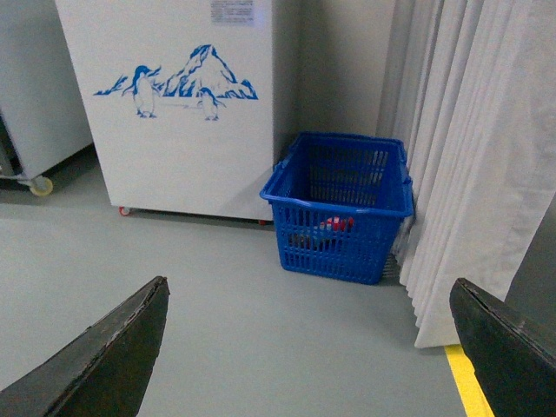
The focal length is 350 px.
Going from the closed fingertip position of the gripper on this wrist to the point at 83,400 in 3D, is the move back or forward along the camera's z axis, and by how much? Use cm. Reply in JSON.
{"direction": "back", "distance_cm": 3.6}

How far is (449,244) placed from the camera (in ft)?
1.861

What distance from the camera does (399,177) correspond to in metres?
0.850

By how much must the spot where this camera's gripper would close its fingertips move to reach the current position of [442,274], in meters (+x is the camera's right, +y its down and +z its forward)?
(0.275, 0.083, 0.491)

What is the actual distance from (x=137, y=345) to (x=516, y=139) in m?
0.534

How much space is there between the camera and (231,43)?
2.493 ft

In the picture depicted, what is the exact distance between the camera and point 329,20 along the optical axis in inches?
38.84

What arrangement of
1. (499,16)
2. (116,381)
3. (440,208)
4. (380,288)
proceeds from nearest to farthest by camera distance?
(116,381) < (499,16) < (440,208) < (380,288)

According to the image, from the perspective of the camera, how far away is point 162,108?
33.76 inches

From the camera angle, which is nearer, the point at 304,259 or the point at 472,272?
the point at 472,272

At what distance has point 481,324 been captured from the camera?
0.086 meters

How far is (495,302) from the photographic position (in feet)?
0.284

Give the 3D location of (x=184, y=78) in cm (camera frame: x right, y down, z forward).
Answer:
(-22.1, -31.7, 81.3)

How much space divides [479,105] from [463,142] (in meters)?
0.065

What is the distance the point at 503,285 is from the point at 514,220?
0.429ft

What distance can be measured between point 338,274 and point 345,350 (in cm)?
20.2

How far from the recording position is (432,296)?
627 mm

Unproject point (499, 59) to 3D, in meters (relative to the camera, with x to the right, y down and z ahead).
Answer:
(0.288, -0.199, 0.445)

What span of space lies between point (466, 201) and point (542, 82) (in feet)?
0.584

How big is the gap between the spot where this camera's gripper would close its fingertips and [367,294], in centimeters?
77.9

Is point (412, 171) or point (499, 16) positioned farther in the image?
point (412, 171)

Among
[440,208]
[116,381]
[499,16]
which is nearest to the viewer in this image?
[116,381]

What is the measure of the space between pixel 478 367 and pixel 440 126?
2.029 feet

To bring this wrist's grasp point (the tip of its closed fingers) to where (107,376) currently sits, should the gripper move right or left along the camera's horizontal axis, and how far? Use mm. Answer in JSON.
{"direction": "left", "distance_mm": 43}

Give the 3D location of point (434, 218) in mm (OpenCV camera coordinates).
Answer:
(291, 11, 641)

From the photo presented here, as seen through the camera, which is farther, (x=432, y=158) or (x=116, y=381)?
(x=432, y=158)

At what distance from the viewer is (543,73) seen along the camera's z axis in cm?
41.7
